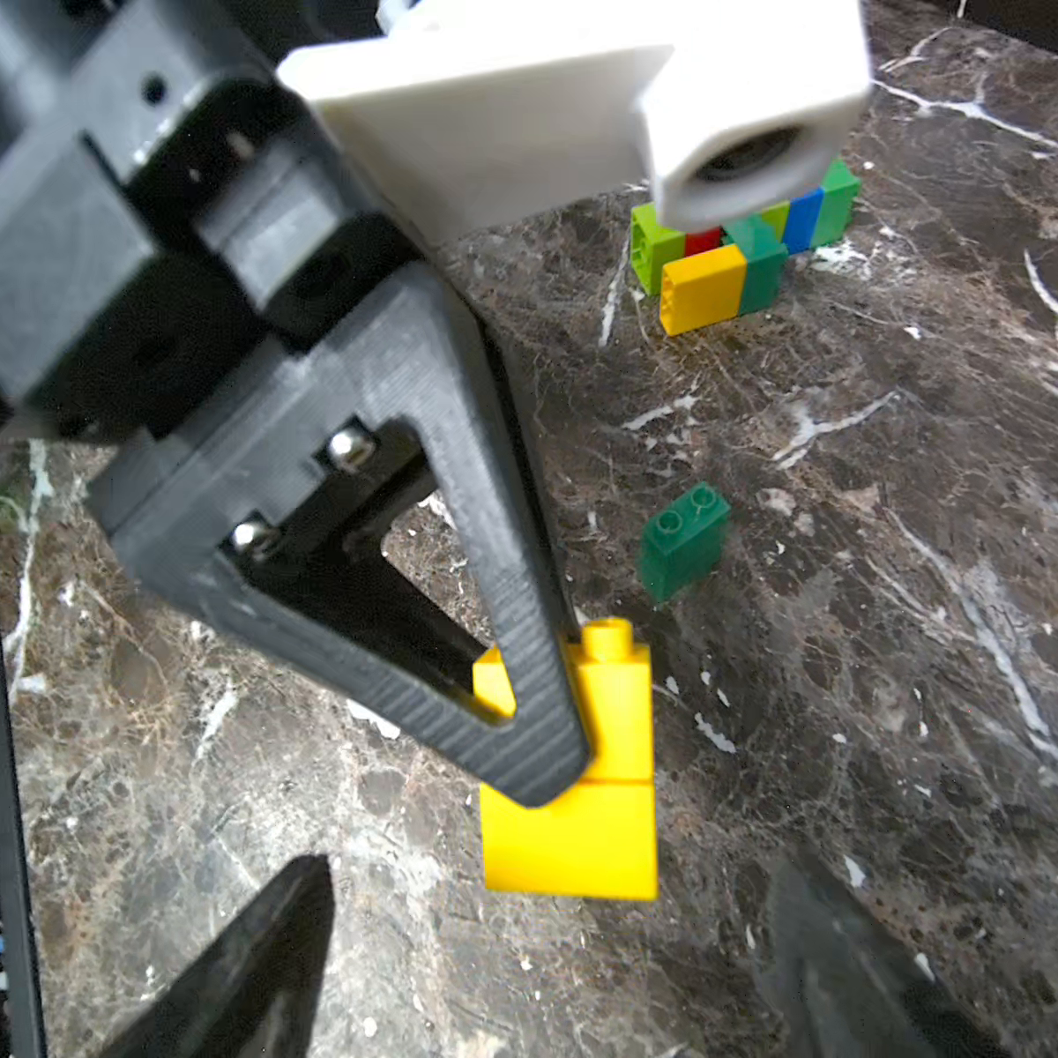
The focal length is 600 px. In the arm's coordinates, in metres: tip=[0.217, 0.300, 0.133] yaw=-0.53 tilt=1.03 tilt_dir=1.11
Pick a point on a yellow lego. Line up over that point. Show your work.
Yellow lego: at (582, 824)
Going straight down, the gripper lands at: (552, 889)
Error right in the image ≈ 0.006 m
Error up in the image ≈ 0.009 m
Image right, in the arm's axes = (cos(yaw), sin(yaw)) = (cos(-0.53), sin(-0.53)) = (0.863, -0.506)
Image up, in the arm's axes = (-sin(yaw), cos(yaw)) = (0.506, 0.863)
Move = error right × image right + error up × image up = 0.006 × (0.863, -0.506) + 0.009 × (0.506, 0.863) = (0.010, 0.005) m
Target = tip + move = (0.217, 0.300) + (0.010, 0.005) = (0.227, 0.305) m
Length of the move = √(0.010² + 0.005²) = 0.011 m
Lined up already (within 0.02 m)? 0.011 < 0.02, so yes
